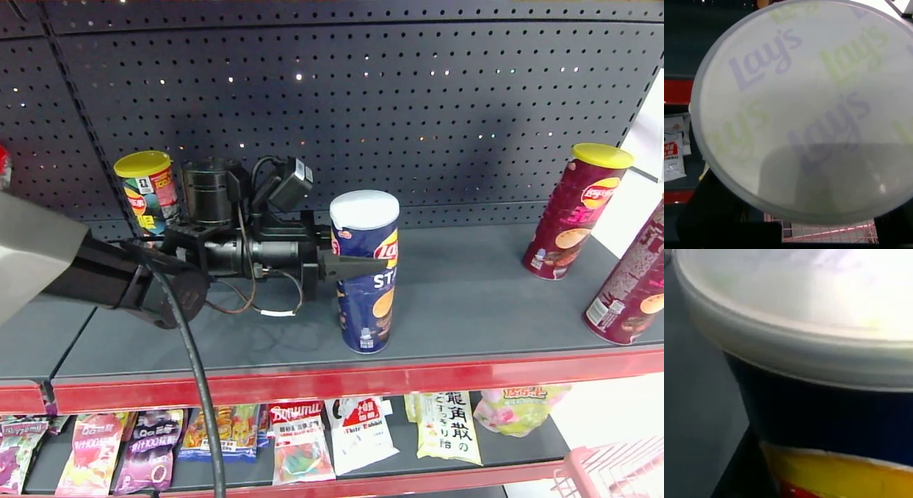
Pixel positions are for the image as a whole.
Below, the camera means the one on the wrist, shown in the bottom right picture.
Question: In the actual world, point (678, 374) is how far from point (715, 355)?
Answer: Looks like 4.2 cm.

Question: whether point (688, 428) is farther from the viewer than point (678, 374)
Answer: No

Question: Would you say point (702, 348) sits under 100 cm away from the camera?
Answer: Yes

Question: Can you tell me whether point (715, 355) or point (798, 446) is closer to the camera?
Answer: That's point (798, 446).

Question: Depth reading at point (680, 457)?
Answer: The camera is 29.8 cm from point (680, 457).

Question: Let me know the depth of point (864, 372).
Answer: Estimated at 4.8 cm.

